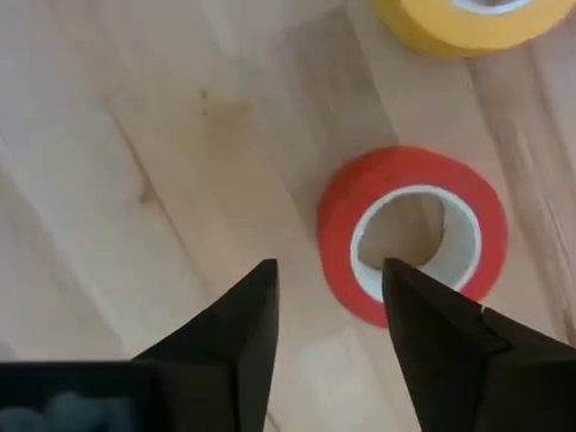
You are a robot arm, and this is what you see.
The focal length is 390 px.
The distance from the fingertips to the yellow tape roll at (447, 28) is 7.7 cm.
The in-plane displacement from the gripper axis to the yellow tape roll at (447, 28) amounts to 2.9 cm to the right and 6.7 cm up.
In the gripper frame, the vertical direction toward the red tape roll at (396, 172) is up.
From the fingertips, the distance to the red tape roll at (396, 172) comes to 4.4 cm.
